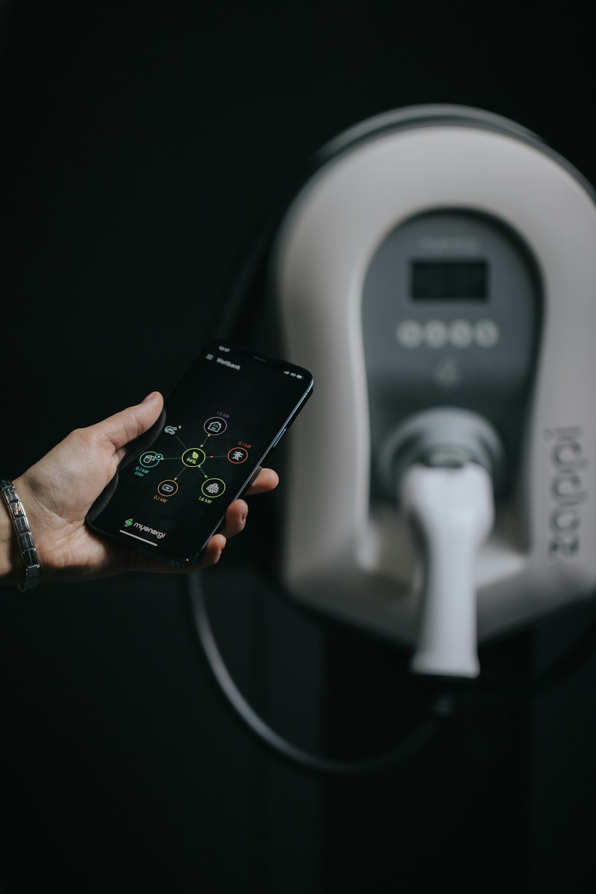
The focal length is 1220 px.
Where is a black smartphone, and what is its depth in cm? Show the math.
Position in the image: (201, 452)
Opposite edges: (126, 544), (276, 359)
Size in pixels = √((276 - 126)² + (544 - 359)²) = 238 px
Real size ≈ 14.7 cm
Depth = focal length · real size / size in pixels = 1220 · 14.7 / 238 = 75.4 cm
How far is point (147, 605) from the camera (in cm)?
105.4
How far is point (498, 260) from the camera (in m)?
0.81
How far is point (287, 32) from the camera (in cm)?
102.9
